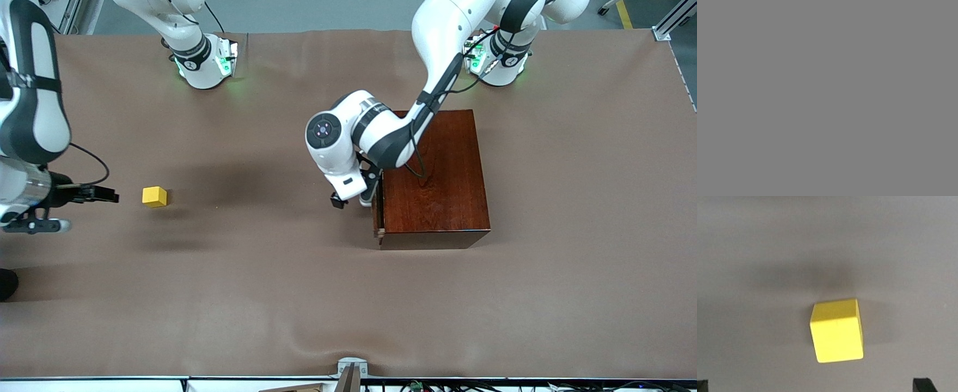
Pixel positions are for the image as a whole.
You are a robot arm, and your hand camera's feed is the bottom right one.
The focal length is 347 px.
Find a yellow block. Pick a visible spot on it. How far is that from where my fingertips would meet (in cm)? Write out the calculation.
Where the fingertips would meet: at (811, 385), depth ~ 16.4 cm
Yellow block: at (837, 332), depth ~ 36.5 cm
Forward = object depth - fingertip depth = 36.5 - 16.4 = 20.1 cm
Right of the fingertips ~ 1.4 cm
Down from the fingertips ~ 1.7 cm
Total distance = sqrt(forward**2 + right**2 + down**2) = sqrt(20.1**2 + 1.4**2 + 1.7**2) = 20.2 cm
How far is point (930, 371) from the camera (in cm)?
42.0
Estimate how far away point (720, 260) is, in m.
0.394
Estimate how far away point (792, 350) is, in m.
0.423
